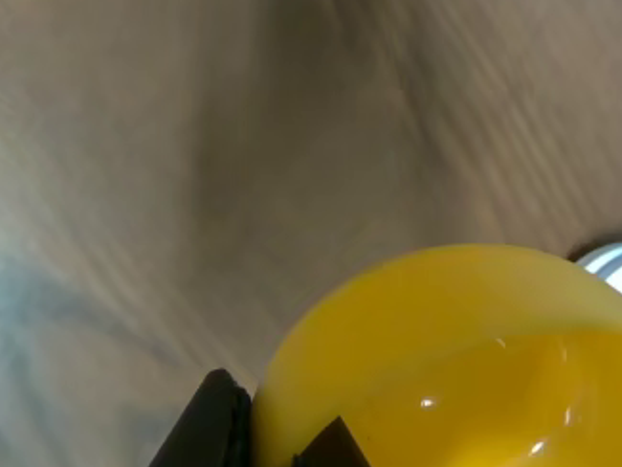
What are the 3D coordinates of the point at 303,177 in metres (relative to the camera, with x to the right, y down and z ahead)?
(-0.005, -0.030, 0.330)

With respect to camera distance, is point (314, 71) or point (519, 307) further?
point (314, 71)

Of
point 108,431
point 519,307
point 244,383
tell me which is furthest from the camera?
point 244,383

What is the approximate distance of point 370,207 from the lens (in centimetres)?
34.7

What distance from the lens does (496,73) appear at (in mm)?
375

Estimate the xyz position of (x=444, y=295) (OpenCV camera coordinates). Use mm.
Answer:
(19, 9, 91)

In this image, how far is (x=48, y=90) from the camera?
0.908ft

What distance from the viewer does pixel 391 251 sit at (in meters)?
0.354

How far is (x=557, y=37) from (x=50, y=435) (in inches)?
14.40

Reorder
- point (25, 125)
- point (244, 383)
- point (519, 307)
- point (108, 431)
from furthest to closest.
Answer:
1. point (244, 383)
2. point (108, 431)
3. point (25, 125)
4. point (519, 307)

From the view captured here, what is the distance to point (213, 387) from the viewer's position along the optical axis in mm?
86

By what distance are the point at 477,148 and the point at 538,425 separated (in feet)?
0.890

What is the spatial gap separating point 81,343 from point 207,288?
0.066 m

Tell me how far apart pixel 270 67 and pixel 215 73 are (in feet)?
0.099

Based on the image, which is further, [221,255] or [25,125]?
[221,255]

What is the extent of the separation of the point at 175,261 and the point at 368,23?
0.545 ft

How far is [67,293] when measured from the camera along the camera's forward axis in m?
0.287

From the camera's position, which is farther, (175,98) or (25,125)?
(175,98)

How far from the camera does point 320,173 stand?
13.13 inches

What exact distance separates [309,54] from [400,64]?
0.056 metres

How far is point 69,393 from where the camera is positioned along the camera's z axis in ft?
0.953

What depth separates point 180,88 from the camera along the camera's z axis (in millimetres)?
301

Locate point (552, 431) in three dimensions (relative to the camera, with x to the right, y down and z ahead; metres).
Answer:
(0.044, 0.037, 0.121)
